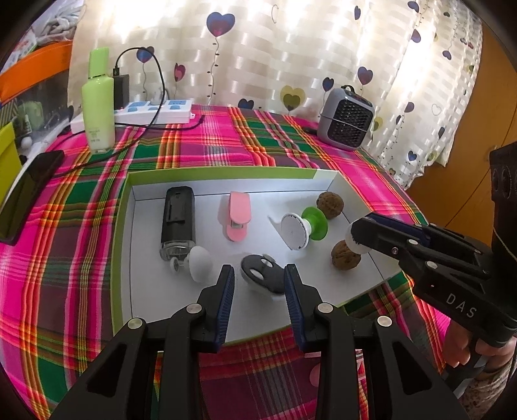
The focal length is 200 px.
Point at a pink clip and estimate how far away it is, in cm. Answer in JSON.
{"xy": [239, 213], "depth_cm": 16.3}
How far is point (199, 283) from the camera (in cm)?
13.8
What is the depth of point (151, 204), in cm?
17.3
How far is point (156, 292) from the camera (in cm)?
12.3
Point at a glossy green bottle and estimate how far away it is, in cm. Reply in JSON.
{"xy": [103, 110], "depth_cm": 17.0}
